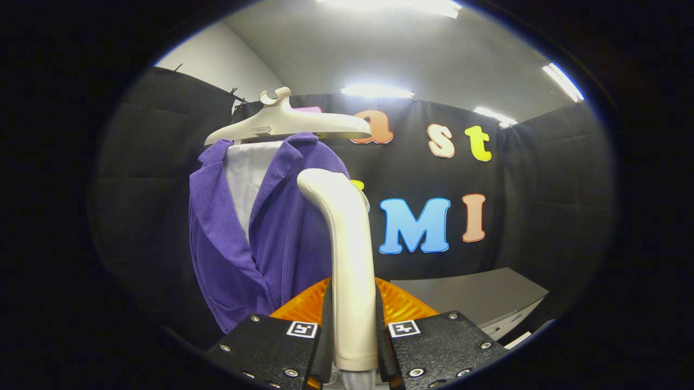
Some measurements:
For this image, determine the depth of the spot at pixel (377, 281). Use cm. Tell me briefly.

Maybe 12.2 cm.

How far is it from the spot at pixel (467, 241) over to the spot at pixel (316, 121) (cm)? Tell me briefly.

Around 97.1 cm, point to point.

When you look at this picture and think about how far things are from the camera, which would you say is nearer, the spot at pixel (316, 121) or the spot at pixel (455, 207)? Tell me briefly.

The spot at pixel (316, 121) sits closer.

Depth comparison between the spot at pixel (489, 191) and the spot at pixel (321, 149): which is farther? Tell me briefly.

The spot at pixel (489, 191), I'd say.

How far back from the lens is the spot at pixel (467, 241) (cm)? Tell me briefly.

81.7 cm.

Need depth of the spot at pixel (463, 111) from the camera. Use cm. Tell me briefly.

The depth is 86.7 cm.

